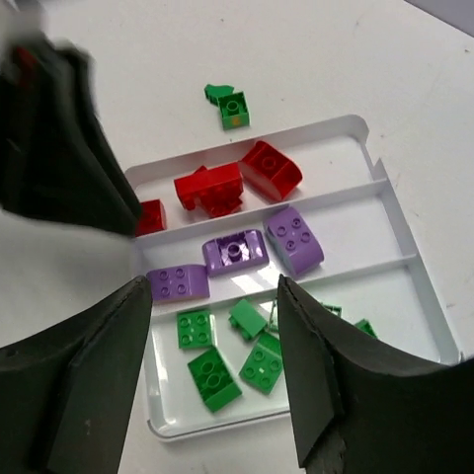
Is the green brick near (246, 320) beyond where the jaws end up after a 20 cm advance along their pointing direction?
[1] No
[2] Yes
1
Please say if the green brick near (246, 320) is on the left or right of the tool.
[1] right
[2] left
1
Exercise: find the lateral displacement from the fingertips to the tray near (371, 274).
[1] 14.4 cm right
[2] 14.4 cm left
1
depth from camera for the green lego near (217, 389)
[1] 33.9 cm
[2] 22.7 cm
1
